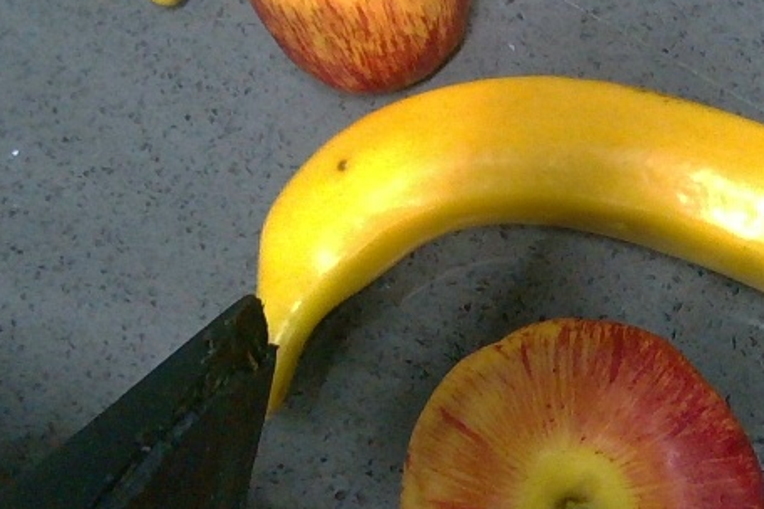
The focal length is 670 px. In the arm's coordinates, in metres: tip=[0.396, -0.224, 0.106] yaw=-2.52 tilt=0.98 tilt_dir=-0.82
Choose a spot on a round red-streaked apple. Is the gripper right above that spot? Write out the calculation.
Round red-streaked apple: at (587, 454)
Where the gripper would land: (542, 333)
Offset right in the picture ≈ 0.007 m
Offset up in the picture ≈ -0.021 m
Picture right, in the arm's axes = (cos(yaw), sin(yaw)) = (cos(-2.52), sin(-2.52)) = (-0.813, -0.582)
Picture up, in the arm's axes = (-sin(yaw), cos(yaw)) = (0.582, -0.813)
Move = offset right × picture right + offset up × picture up = 0.007 × (-0.813, -0.582) + (-0.021) × (0.582, -0.813) = (-0.018, 0.013) m
Goal = tip + move = (0.396, -0.224) + (-0.018, 0.013) = (0.378, -0.211) m
Distance to move = √((-0.018)² + 0.013²) = 0.022 m
Lined up (within 0.02 m)? 0.022 ≥ 0.02, so no
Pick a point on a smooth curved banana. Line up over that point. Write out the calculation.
Smooth curved banana: at (607, 178)
Where the gripper would land: (542, 333)
Offset right in the picture ≈ 0.015 m
Offset up in the picture ≈ 0.042 m
Picture right, in the arm's axes = (cos(yaw), sin(yaw)) = (cos(-2.52), sin(-2.52)) = (-0.813, -0.582)
Picture up, in the arm's axes = (-sin(yaw), cos(yaw)) = (0.582, -0.813)
Move = offset right × picture right + offset up × picture up = 0.015 × (-0.813, -0.582) + 0.042 × (0.582, -0.813) = (0.012, -0.043) m
Goal = tip + move = (0.396, -0.224) + (0.012, -0.043) = (0.408, -0.267) m
Distance to move = √(0.012² + (-0.043)²) = 0.045 m
Lined up before the move (within 0.02 m)? 0.045 ≥ 0.02, so no
